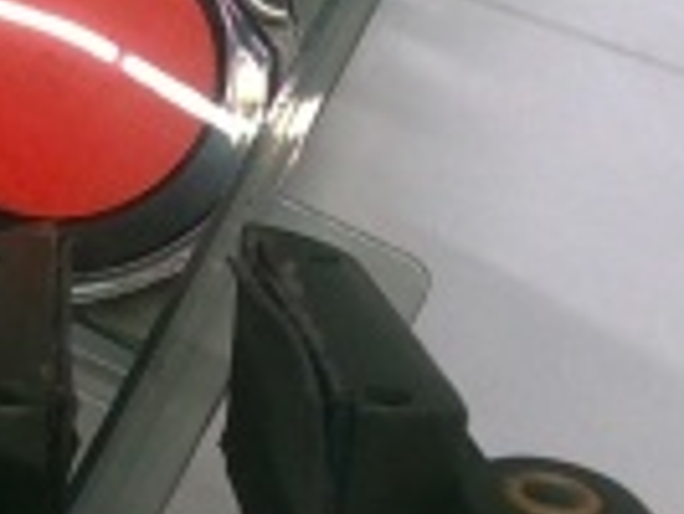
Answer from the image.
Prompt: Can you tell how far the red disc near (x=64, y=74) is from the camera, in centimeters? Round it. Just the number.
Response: 14

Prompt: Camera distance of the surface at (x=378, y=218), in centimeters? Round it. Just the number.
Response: 15

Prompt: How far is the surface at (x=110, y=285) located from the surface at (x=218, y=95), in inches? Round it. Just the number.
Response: 1

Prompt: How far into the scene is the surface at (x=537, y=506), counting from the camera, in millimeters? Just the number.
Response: 76

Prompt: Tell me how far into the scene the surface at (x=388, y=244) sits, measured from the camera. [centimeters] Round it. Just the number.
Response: 15

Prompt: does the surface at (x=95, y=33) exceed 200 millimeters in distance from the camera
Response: no

